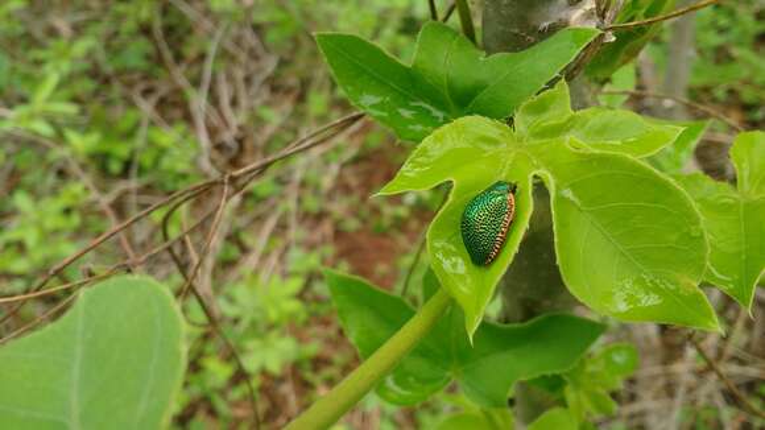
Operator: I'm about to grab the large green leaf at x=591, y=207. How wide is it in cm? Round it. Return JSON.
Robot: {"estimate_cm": 8}
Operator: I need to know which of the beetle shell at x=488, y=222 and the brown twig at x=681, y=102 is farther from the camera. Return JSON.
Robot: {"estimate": "brown twig"}
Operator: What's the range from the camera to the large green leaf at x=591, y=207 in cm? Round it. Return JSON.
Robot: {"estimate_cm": 28}
